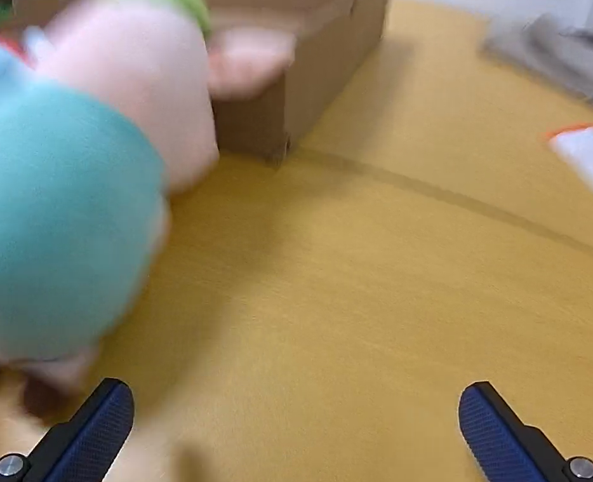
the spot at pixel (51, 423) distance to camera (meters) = 0.13
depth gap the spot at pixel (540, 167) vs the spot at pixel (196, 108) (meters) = 0.12
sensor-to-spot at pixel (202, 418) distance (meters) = 0.14
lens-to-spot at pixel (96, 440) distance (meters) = 0.08
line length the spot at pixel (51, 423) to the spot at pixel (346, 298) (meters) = 0.15
